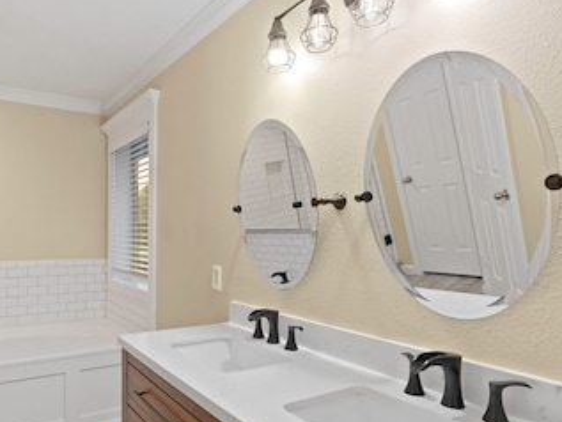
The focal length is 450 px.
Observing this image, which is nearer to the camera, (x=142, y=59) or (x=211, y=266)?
(x=211, y=266)

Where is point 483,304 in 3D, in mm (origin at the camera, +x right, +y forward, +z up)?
(507, 1253, -245)

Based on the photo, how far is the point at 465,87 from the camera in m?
1.30

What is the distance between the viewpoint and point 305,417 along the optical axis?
1.16 m

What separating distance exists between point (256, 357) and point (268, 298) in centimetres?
31

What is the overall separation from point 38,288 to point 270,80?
2875 millimetres

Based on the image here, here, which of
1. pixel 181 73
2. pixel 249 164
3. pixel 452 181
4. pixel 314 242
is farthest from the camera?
pixel 181 73

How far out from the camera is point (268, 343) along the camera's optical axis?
5.86ft

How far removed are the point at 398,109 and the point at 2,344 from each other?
327 cm

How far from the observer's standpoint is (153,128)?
2.97 metres

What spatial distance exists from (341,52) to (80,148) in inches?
118

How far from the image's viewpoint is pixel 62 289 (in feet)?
12.1

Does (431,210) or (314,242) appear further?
(314,242)

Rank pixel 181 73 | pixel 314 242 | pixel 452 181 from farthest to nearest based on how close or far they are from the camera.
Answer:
pixel 181 73 → pixel 314 242 → pixel 452 181

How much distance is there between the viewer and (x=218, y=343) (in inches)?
70.7

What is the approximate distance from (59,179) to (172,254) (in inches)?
68.5

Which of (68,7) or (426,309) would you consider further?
(68,7)

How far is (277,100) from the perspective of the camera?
1931 millimetres

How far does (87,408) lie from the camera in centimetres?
275

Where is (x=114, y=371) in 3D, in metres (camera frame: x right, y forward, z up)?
(-1.15, 2.87, -1.10)

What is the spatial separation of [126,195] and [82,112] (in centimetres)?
92

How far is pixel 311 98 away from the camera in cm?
177

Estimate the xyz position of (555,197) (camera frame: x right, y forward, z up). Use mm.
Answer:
(604, 1131, 26)
